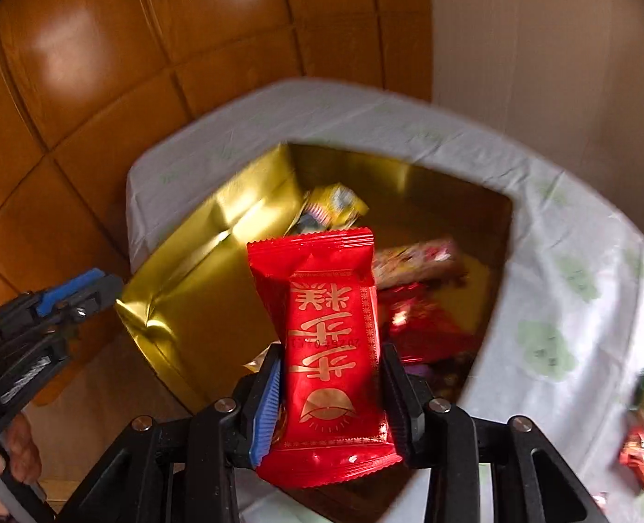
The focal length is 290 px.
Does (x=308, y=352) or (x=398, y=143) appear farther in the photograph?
(x=398, y=143)

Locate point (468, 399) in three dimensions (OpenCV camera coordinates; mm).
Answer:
(103, 96, 164)

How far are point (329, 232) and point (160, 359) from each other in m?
0.19

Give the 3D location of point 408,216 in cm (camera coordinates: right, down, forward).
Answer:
(8.9, -4.6, 28.1)

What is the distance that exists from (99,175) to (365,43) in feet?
3.22

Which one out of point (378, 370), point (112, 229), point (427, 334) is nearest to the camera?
point (378, 370)

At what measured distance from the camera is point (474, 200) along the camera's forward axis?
238mm

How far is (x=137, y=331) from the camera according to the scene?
0.713 feet

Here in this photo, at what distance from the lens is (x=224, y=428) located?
6.3 cm

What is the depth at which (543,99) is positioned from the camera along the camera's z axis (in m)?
0.76

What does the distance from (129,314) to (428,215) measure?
1.036 feet

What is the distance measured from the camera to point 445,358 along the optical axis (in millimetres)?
162

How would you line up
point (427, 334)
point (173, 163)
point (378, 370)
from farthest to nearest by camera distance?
point (173, 163) → point (427, 334) → point (378, 370)

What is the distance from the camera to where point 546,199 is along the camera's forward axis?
0.27 meters

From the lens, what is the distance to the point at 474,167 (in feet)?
1.04

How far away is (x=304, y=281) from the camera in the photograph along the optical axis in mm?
117

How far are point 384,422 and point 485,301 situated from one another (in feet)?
0.55

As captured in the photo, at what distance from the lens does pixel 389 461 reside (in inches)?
3.38

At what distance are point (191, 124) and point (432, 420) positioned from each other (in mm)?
761

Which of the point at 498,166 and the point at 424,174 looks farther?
the point at 498,166

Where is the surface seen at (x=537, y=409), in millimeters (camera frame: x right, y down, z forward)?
(159, 108, 145)

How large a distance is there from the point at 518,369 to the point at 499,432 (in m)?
0.15

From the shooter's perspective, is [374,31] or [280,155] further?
[374,31]
